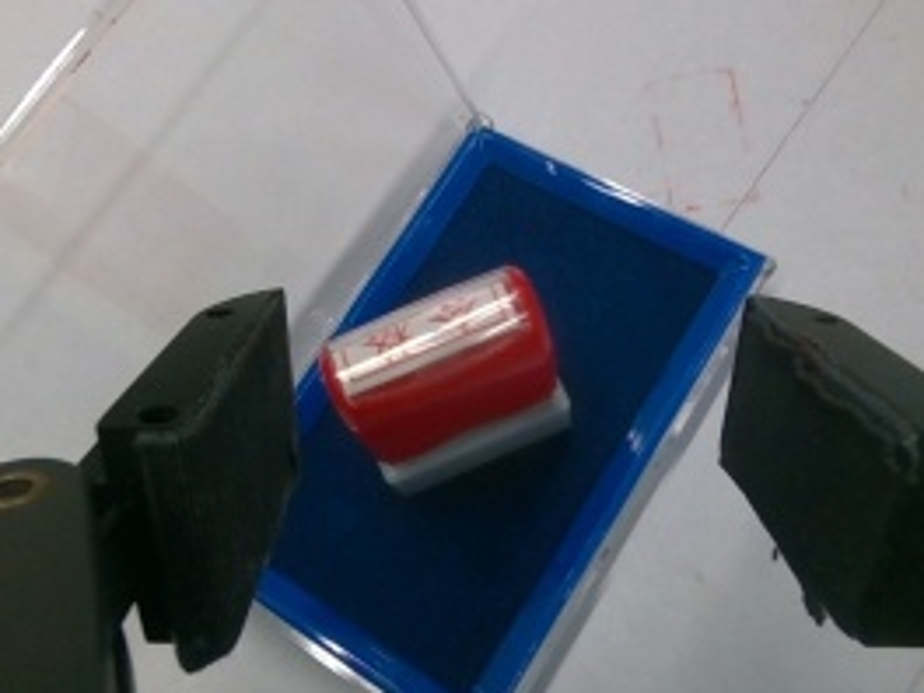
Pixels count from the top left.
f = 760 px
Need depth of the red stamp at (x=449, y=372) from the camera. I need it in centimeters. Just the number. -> 13.1
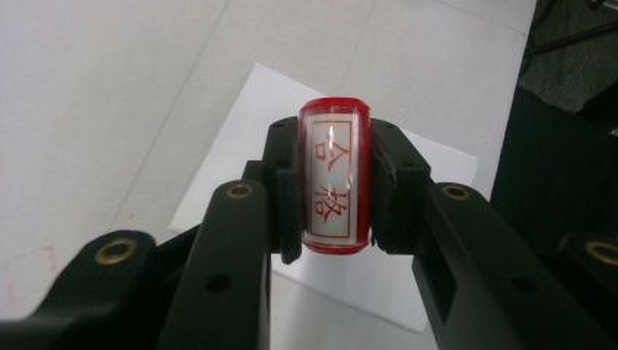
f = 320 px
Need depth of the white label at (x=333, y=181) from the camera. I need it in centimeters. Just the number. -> 9.6
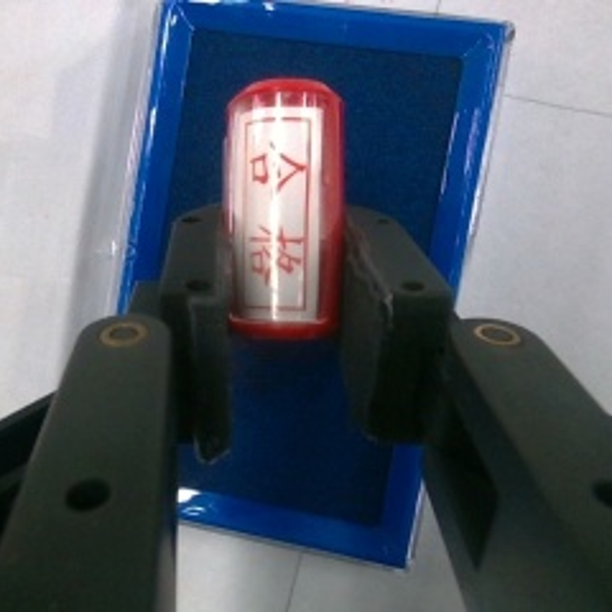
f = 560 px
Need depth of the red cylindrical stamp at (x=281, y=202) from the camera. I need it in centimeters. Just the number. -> 10.2
